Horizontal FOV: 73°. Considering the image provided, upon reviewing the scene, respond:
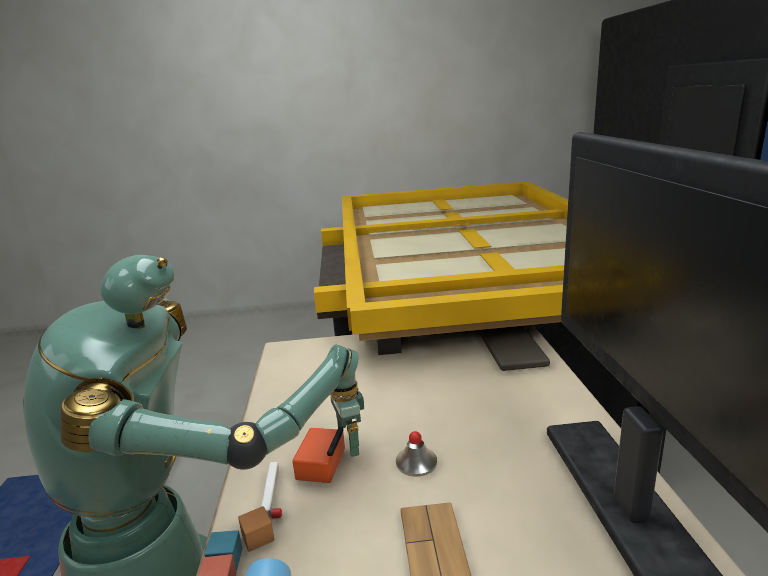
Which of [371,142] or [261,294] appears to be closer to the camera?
[371,142]

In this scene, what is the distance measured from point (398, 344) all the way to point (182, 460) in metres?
1.400

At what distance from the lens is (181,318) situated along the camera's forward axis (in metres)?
1.493

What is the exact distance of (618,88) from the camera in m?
3.358

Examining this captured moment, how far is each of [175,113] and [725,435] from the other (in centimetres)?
379.9

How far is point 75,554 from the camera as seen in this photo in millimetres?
1347

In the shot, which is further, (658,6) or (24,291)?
(24,291)

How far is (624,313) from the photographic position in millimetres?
1012

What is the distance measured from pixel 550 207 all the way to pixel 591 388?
1.158 m

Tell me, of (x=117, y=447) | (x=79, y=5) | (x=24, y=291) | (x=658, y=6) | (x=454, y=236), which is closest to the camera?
(x=117, y=447)

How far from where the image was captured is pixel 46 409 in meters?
1.101

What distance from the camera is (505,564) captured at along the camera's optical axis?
3.217ft

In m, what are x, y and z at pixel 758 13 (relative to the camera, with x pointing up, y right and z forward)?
(1.160, 1.582, 2.208)

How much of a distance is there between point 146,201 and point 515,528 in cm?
364.1

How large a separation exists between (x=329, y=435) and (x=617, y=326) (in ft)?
2.324

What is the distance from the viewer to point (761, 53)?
2211 mm

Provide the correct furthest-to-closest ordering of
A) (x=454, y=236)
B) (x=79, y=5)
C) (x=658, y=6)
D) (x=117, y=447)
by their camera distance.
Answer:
1. (x=79, y=5)
2. (x=658, y=6)
3. (x=454, y=236)
4. (x=117, y=447)

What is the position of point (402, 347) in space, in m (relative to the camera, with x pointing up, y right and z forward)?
(-0.208, 0.065, 1.830)

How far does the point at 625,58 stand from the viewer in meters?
3.246

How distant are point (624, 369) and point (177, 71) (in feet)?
11.722

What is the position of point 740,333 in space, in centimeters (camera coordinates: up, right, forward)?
(-6.2, 48.4, 70.9)

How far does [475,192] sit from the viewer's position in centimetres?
346.1

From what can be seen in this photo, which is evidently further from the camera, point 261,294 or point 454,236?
point 261,294
